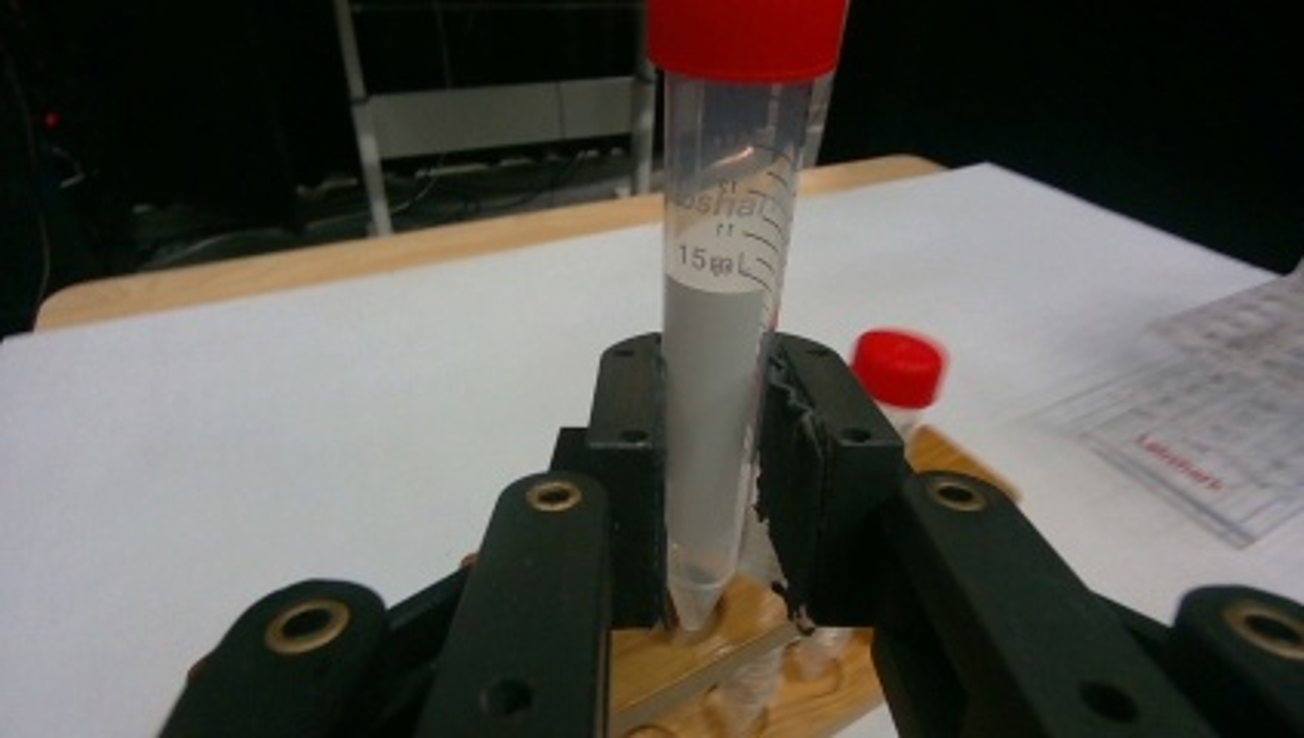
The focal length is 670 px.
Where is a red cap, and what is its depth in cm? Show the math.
Location: (899, 361)
Opposite edges: (853, 357), (940, 379)
Apparent span = sqrt((940 - 853)**2 + (379 - 357)**2) = 90 px
Actual span ~ 1.9 cm
Depth = focal length * actual span / apparent span = 670 * 1.9 / 90 = 14.1 cm
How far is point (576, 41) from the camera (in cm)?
207.5
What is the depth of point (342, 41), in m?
1.440
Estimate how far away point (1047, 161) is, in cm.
112.4
